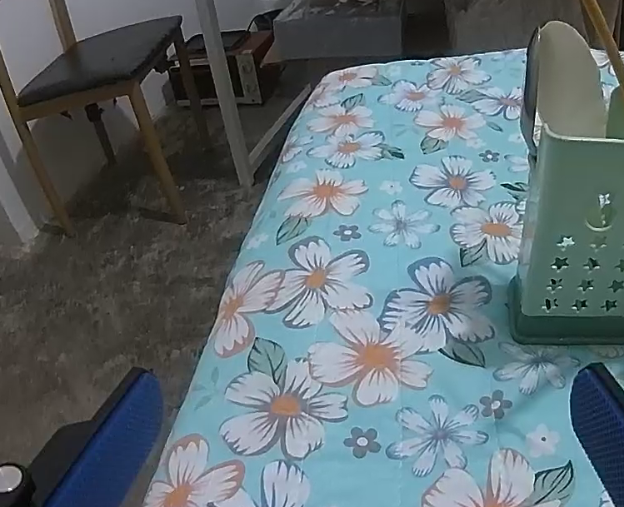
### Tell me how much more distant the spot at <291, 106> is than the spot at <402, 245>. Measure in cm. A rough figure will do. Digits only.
117

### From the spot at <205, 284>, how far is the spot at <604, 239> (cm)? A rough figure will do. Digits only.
92

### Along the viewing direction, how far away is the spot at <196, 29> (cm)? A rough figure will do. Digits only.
177

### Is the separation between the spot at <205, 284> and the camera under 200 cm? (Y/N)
Y

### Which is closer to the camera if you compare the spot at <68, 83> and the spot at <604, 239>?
spot at <604, 239>

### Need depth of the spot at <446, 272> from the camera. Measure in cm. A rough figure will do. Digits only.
33

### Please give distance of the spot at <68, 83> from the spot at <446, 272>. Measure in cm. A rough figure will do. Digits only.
99

